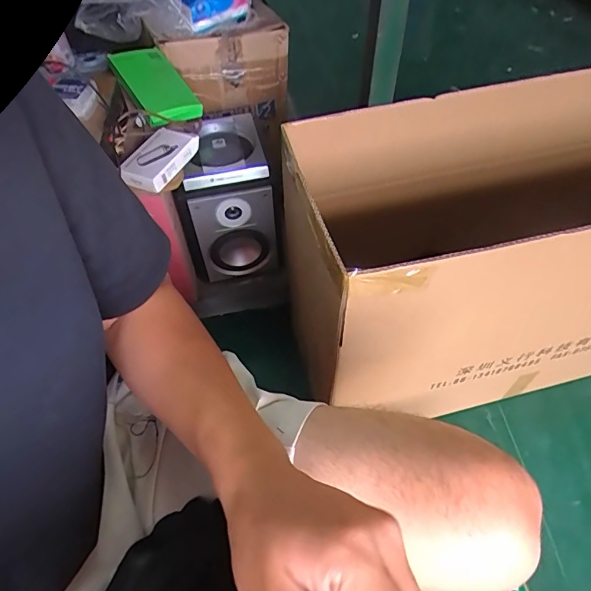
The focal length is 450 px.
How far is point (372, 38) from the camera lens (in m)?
0.613

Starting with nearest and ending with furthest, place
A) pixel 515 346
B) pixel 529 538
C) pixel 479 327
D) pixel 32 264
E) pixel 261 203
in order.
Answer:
pixel 32 264, pixel 529 538, pixel 479 327, pixel 515 346, pixel 261 203

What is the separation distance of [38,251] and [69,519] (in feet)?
0.672

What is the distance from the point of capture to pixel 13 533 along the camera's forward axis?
0.306m

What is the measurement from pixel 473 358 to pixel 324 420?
1.412 feet

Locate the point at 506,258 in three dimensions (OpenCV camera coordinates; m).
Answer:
(0.244, -0.043, 0.520)

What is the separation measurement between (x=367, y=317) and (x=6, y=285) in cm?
38.9

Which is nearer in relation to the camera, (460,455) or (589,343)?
(460,455)

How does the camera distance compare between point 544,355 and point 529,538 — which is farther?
point 544,355

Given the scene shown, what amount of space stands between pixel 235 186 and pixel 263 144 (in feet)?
0.371

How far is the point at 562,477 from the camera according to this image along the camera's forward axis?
85.8cm

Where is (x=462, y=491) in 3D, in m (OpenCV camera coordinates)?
(0.121, 0.141, 0.324)

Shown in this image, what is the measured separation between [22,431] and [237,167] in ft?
1.910

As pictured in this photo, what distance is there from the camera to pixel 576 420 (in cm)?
91.5

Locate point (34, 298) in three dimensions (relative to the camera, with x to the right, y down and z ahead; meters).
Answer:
(-0.160, 0.002, 0.275)

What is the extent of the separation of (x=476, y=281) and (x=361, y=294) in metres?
0.160

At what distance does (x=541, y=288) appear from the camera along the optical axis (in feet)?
2.016

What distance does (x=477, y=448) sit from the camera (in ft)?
1.182

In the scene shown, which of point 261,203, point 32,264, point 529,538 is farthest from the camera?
point 261,203

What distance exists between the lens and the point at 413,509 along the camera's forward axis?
1.089 feet

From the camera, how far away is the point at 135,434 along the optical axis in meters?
0.435

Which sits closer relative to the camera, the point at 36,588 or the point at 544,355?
the point at 36,588

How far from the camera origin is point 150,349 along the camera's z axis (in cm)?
37.5
